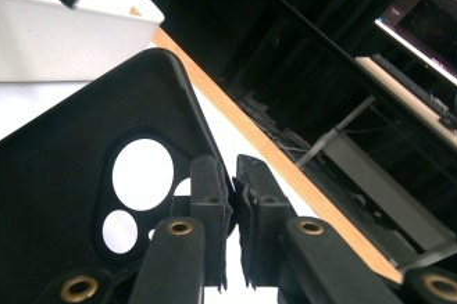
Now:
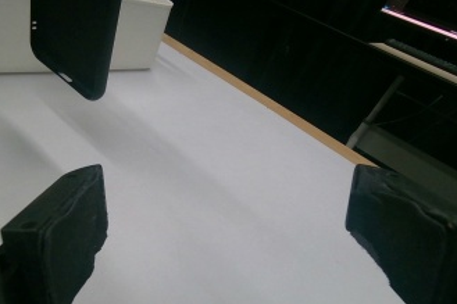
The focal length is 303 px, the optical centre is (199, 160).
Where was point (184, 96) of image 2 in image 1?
hidden
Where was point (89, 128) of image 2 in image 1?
hidden
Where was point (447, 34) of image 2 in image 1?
[429, 61]
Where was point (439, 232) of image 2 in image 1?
on the gripper
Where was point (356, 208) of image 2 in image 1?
on the gripper
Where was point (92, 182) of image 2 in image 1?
on the gripper
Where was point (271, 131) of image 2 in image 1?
hidden
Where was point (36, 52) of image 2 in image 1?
moved
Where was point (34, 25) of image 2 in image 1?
moved
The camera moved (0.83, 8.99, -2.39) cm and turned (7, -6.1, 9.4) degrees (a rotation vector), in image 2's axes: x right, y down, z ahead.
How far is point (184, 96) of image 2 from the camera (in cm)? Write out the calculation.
Match in image 1: hidden, so can't triangulate
Depth ≈ 41.1 cm
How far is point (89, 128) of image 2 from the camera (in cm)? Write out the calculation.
Match in image 1: hidden, so can't triangulate
Depth ≈ 28.9 cm
